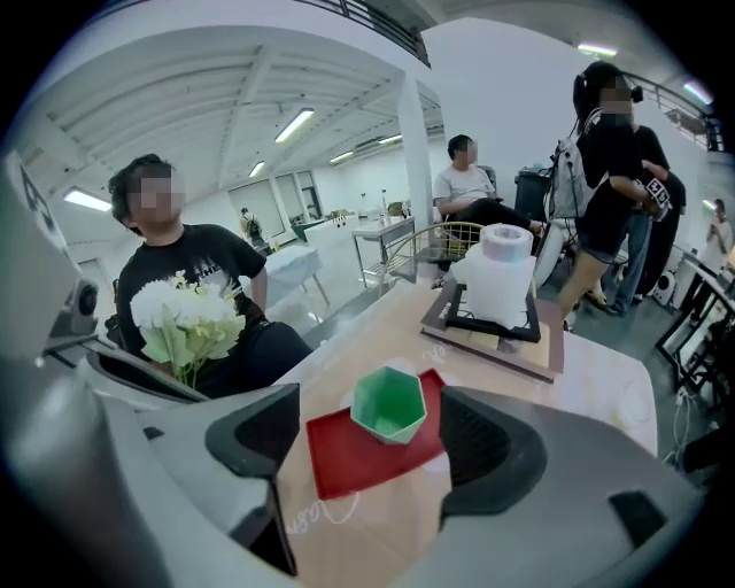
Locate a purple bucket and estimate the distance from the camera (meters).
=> can't see any purple bucket
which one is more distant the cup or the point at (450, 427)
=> the cup
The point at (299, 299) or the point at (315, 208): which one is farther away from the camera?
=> the point at (315, 208)
